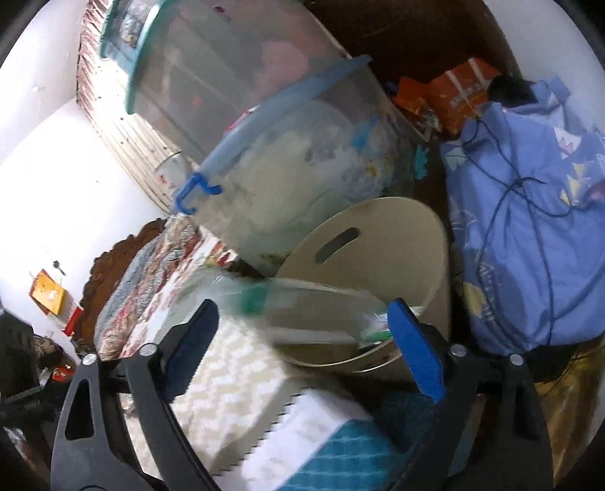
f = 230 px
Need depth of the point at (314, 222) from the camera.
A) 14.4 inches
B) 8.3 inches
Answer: A
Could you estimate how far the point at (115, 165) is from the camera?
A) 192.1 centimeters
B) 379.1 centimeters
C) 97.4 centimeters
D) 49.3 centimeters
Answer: A
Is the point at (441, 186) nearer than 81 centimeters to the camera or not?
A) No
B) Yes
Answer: B
